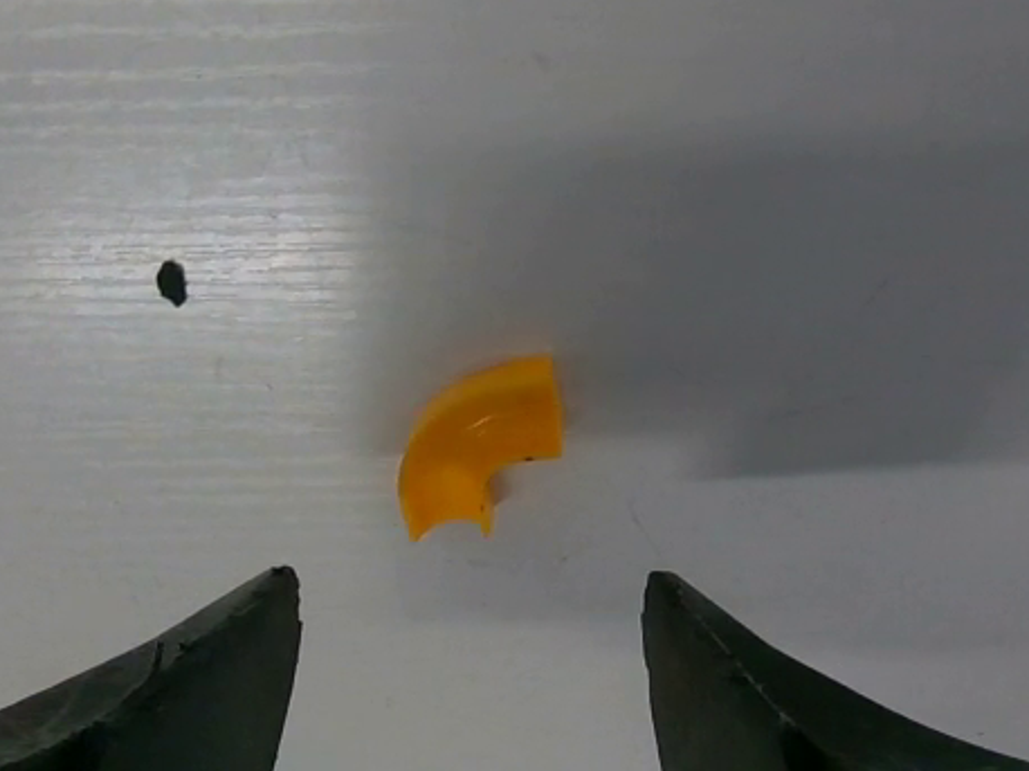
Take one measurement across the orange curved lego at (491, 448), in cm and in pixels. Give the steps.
Physical size ~ 2.9 cm
Edge pixels: (402, 463), (559, 437)
Size in the image = sqrt((559 - 402)**2 + (463 - 437)**2) = 159 px
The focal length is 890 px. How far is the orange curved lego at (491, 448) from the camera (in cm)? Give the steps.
Distance = focal length * physical size / size in the image = 890 * 2.9 / 159 = 16.2 cm
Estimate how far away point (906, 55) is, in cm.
12.4
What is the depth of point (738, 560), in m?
0.179
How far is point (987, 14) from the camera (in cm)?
12.1
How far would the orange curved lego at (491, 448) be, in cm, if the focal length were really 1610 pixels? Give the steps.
Distance = focal length * physical size / size in the image = 1610 * 2.9 / 159 = 29.4 cm
